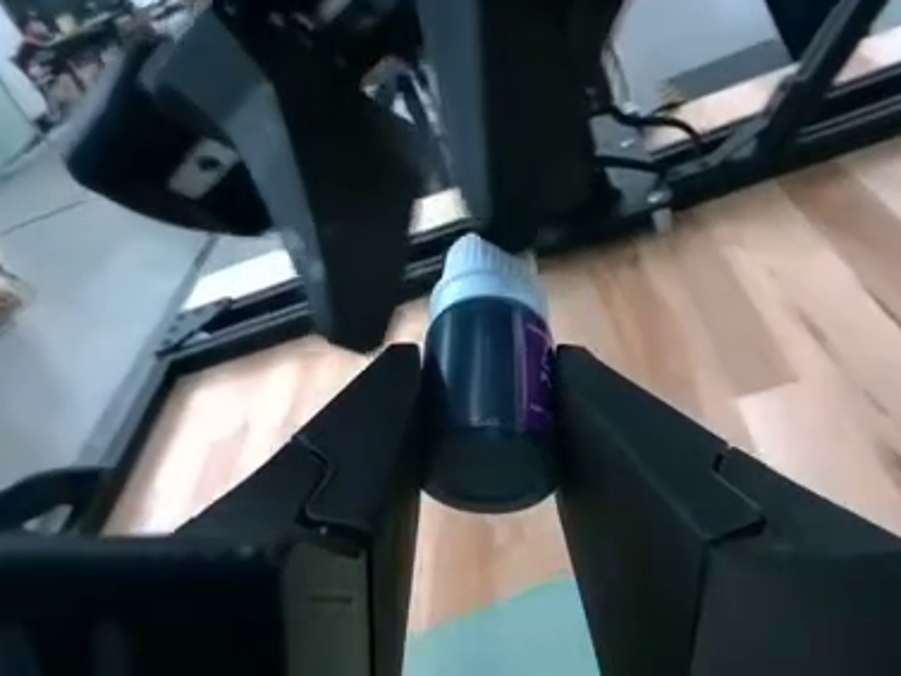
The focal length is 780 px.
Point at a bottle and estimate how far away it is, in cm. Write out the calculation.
Pixel: (488, 349)
Endpoints: (424, 373), (550, 373)
Span in pixels = 550 - 424 = 126 px
Real span ≈ 1.6 cm
Distance from the camera = focal length * real span / span in pixels = 780 * 1.6 / 126 = 9.9 cm
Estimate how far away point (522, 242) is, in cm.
10.5
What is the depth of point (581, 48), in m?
0.127
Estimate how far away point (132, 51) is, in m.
0.179
